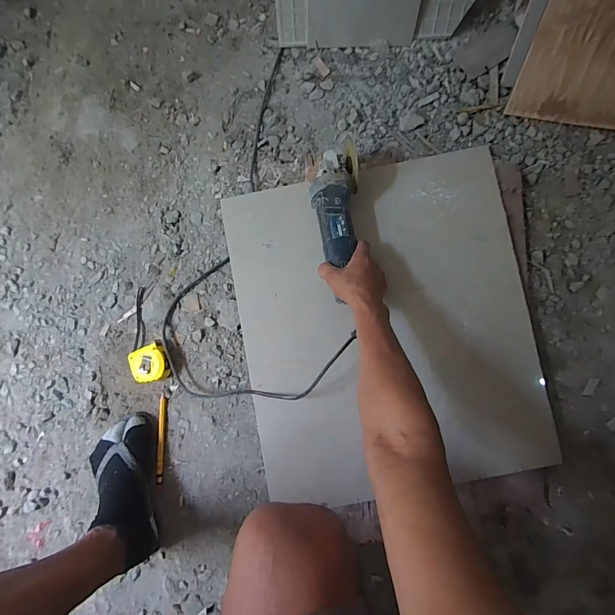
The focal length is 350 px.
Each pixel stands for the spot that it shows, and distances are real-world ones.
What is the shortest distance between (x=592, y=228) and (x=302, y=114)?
2.097 feet

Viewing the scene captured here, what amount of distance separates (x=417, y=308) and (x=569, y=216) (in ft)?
1.250

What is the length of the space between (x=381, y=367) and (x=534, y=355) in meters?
0.369

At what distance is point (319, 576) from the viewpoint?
0.321 metres

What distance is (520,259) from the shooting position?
2.225 feet

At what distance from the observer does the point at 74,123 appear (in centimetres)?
78.7

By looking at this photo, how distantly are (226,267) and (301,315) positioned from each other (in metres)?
0.187

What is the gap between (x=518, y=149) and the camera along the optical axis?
73.6cm

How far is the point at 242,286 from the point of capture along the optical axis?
2.243 ft

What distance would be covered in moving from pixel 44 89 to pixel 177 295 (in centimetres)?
59.9

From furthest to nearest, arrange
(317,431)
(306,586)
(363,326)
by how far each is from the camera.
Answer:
(317,431) → (363,326) → (306,586)

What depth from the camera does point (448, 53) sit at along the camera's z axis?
2.544 ft

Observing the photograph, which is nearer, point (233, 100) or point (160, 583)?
point (160, 583)

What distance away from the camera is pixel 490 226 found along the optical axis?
678mm

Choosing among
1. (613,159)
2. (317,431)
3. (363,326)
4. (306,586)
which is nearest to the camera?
(306,586)

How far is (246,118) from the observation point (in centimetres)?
76.5

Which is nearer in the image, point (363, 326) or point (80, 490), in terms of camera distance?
point (363, 326)

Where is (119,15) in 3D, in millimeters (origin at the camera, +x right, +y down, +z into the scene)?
(-433, -673, 818)

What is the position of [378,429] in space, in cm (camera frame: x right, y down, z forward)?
(8.1, 14.0, 40.8)

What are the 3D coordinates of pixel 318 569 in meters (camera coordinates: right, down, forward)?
(0.010, 0.238, 0.323)

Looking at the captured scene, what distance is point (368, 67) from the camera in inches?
30.40

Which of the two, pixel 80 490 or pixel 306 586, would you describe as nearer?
pixel 306 586

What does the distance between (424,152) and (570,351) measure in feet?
1.598
